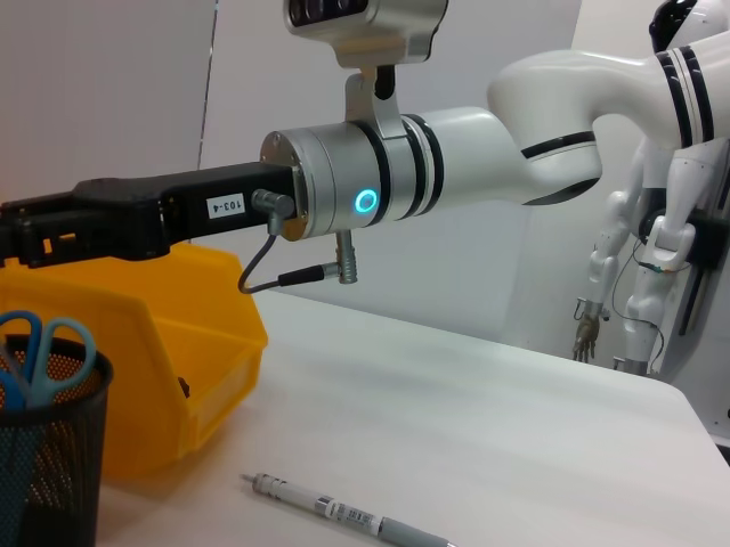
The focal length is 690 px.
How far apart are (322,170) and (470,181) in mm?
98

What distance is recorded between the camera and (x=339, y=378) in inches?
24.73

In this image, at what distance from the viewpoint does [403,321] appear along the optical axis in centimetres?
82.8

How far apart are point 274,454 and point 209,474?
0.052m

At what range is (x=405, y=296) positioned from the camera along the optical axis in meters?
0.835

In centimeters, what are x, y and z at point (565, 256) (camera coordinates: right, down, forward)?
(69.6, -6.5, 233.2)

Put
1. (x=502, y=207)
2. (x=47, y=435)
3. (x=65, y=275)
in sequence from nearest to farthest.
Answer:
(x=47, y=435), (x=65, y=275), (x=502, y=207)

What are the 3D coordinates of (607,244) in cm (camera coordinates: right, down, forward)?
(75.2, -9.6, 209.8)

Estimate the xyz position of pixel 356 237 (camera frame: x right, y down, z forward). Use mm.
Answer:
(0, -46, 829)

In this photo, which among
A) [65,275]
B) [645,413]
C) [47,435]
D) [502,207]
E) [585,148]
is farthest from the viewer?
[502,207]

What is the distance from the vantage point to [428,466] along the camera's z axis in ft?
1.651

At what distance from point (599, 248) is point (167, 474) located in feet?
6.239

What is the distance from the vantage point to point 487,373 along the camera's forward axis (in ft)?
2.324

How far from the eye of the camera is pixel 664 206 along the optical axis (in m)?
1.921

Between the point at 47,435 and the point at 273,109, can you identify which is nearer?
the point at 47,435

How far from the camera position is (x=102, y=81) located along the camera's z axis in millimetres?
825

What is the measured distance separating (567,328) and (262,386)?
1.957 metres

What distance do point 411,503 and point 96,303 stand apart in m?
0.232

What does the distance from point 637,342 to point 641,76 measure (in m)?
1.452

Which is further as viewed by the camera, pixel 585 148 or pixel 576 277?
pixel 576 277

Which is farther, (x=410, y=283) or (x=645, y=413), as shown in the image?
(x=410, y=283)

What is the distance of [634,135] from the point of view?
219.8cm

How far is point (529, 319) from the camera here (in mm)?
2411
